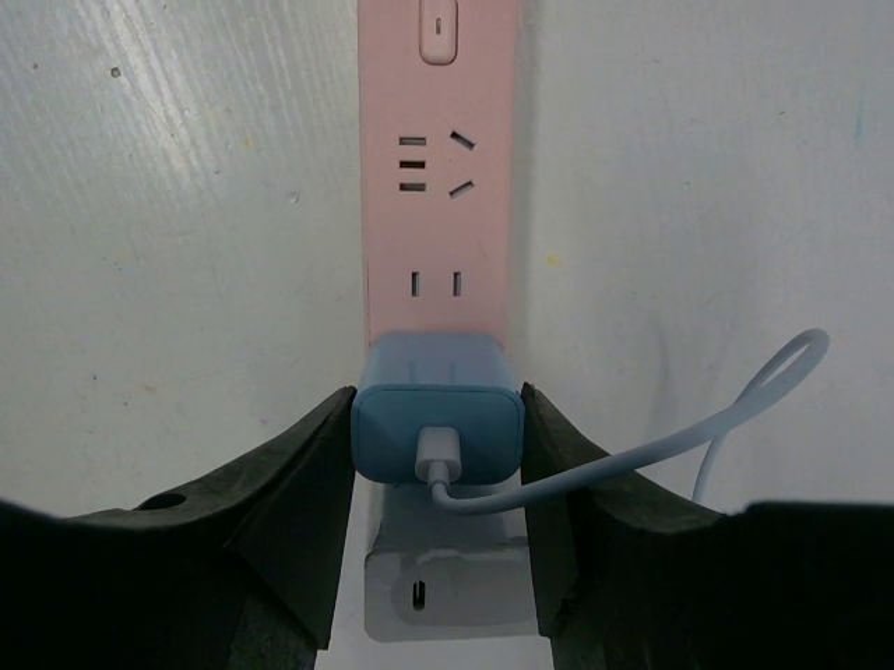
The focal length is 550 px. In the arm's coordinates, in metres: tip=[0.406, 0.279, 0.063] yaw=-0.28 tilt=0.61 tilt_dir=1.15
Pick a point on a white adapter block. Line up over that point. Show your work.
White adapter block: pixel (449, 578)
Where the gripper would land: (438, 399)
Gap right in the picture ≈ 0.001 m
Gap up in the picture ≈ -0.032 m
Picture right, in the arm's axes = (cos(yaw), sin(yaw)) = (cos(-0.28), sin(-0.28)) = (0.961, -0.276)
Picture up, in the arm's axes = (-sin(yaw), cos(yaw)) = (0.276, 0.961)
Move = gap right × picture right + gap up × picture up = 0.001 × (0.961, -0.276) + (-0.032) × (0.276, 0.961) = (-0.008, -0.031) m
Target = tip + move = (0.406, 0.279) + (-0.008, -0.031) = (0.398, 0.248) m
Length of the move = √((-0.008)² + (-0.031)²) = 0.032 m
Lined up before the move (within 0.02 m)? 0.032 ≥ 0.02, so no
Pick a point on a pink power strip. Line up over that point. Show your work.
Pink power strip: pixel (436, 56)
Where the gripper would land: (438, 399)
Gap right in the picture ≈ 0.002 m
Gap up in the picture ≈ 0.091 m
Picture right, in the arm's axes = (cos(yaw), sin(yaw)) = (cos(-0.28), sin(-0.28)) = (0.961, -0.276)
Picture up, in the arm's axes = (-sin(yaw), cos(yaw)) = (0.276, 0.961)
Move = gap right × picture right + gap up × picture up = 0.002 × (0.961, -0.276) + 0.091 × (0.276, 0.961) = (0.027, 0.087) m
Target = tip + move = (0.406, 0.279) + (0.027, 0.087) = (0.433, 0.366) m
Length of the move = √(0.027² + 0.087²) = 0.091 m
Lined up before the move (within 0.02 m)? 0.091 ≥ 0.02, so no
